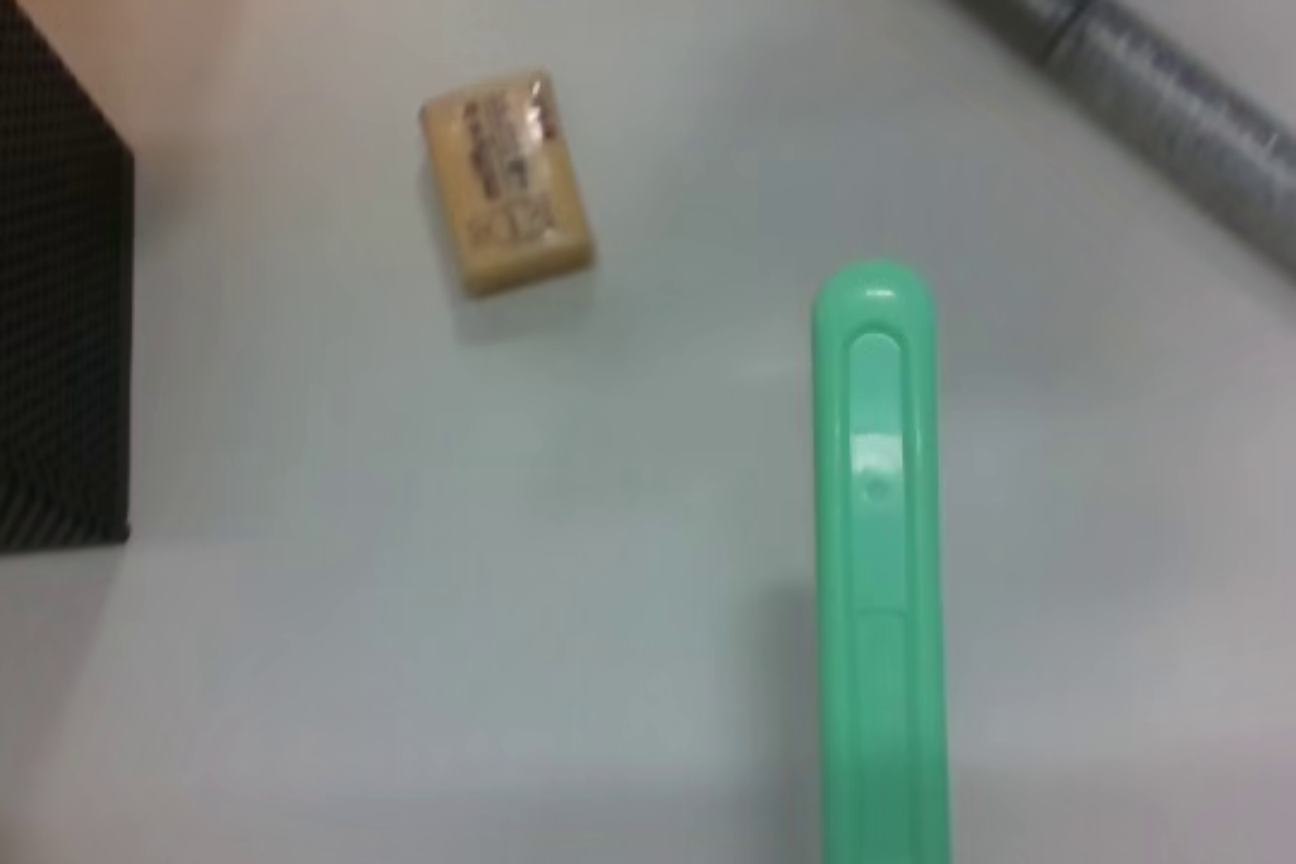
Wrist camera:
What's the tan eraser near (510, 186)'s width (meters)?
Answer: 0.021 meters
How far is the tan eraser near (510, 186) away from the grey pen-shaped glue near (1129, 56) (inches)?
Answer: 3.9 inches
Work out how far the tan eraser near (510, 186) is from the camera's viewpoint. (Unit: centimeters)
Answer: 23.7 centimeters
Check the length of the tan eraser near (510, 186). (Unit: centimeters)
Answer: 3.4 centimeters
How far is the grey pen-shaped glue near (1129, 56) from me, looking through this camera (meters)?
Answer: 0.230 meters
